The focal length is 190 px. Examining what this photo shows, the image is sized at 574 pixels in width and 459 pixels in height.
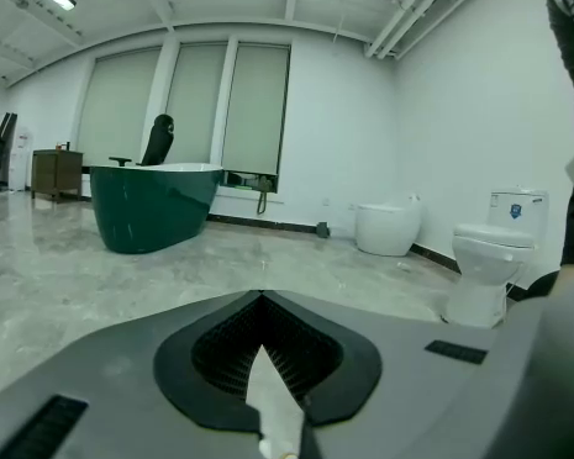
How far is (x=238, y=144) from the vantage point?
2104mm

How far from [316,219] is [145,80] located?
3.088m

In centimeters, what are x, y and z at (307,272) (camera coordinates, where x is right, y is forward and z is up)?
(13.1, 116.8, -26.4)

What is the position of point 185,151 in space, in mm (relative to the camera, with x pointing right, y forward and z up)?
(-1280, 2004, 987)

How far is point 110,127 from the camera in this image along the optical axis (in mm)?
1699

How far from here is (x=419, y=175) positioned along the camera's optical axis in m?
1.865

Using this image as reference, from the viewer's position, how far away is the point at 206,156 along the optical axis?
2053 millimetres

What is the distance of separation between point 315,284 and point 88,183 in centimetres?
318.9

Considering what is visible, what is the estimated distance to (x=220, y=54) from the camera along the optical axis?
175.2cm

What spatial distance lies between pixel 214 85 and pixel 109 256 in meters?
2.325

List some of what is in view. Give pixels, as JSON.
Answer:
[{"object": "small blue label", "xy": [515, 210]}, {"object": "toilet", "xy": [485, 262]}]

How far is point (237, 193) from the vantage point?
2066mm

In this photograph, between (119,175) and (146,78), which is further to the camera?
(146,78)

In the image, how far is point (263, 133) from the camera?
2.105m

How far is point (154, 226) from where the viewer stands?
3.103 ft

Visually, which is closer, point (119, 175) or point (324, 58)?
point (119, 175)

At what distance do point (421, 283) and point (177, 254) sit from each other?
1.606 meters
